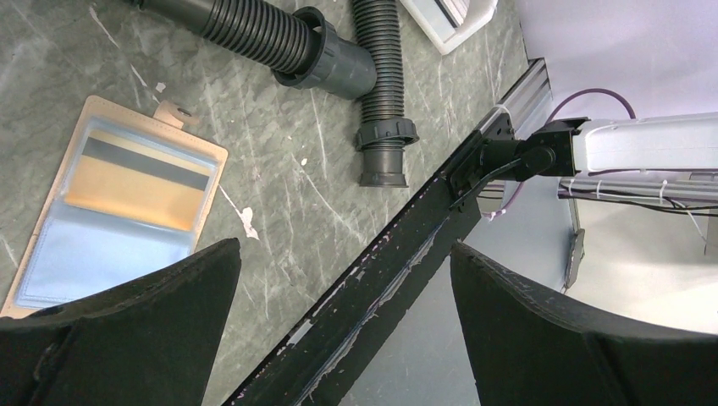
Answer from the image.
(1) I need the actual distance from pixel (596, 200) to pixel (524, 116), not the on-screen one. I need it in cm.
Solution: 28.1 centimetres
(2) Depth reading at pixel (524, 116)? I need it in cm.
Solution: 68.4 centimetres
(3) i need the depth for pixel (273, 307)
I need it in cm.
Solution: 36.7 centimetres
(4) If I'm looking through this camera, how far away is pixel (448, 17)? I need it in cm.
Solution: 43.4 centimetres
